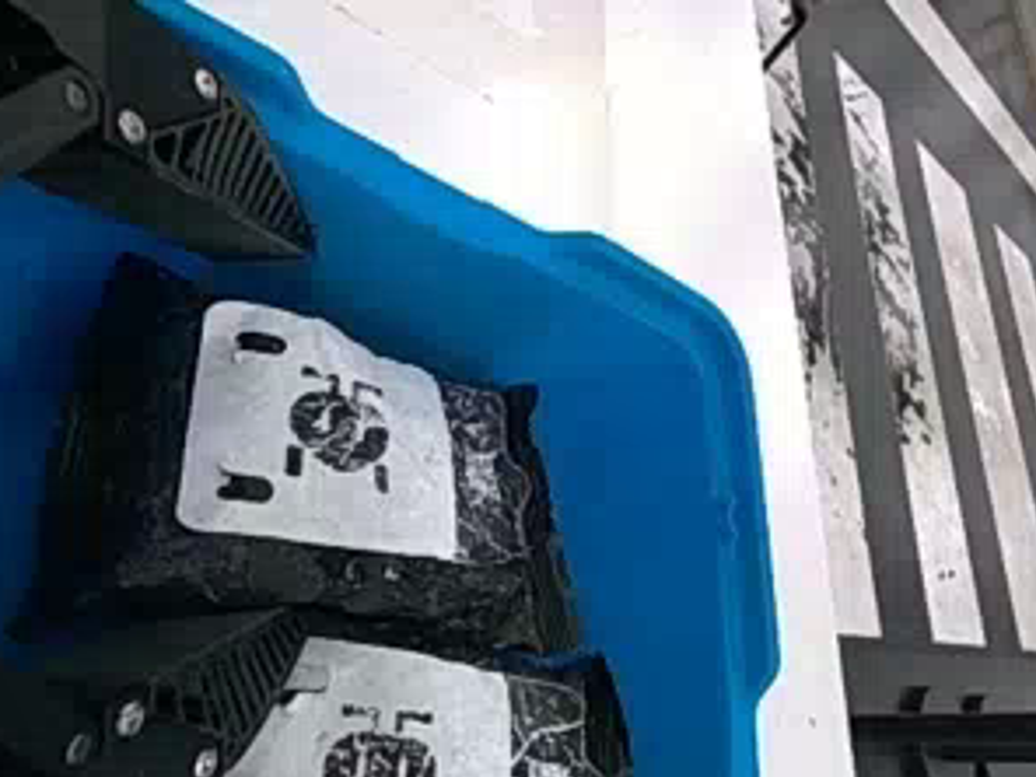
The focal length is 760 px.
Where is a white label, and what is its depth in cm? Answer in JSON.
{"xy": [320, 467], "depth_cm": 17.8}
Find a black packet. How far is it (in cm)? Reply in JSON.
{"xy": [134, 568], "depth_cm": 15.1}
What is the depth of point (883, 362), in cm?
247.0
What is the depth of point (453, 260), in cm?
20.6
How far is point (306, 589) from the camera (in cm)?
16.0
